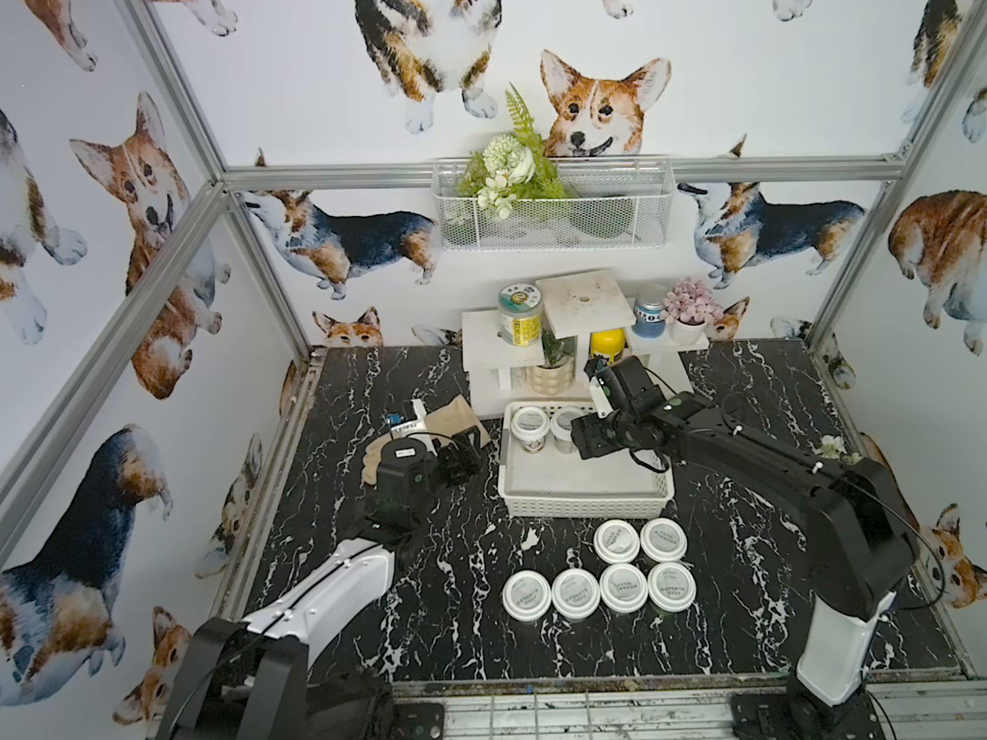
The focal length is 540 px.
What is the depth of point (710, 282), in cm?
115.8
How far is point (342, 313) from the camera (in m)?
1.202
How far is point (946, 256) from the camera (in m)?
0.893
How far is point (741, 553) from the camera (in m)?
0.925
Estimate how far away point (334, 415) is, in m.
1.123
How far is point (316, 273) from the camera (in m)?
1.120
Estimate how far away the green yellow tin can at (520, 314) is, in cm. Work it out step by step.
Real size: about 11.4 cm
Edge pixels: (520, 283), (520, 345)
Apparent size = 345 - 283 = 62 px
Distance = focal length * real size / apparent size = 540 * 11.4 / 62 = 99.3 cm
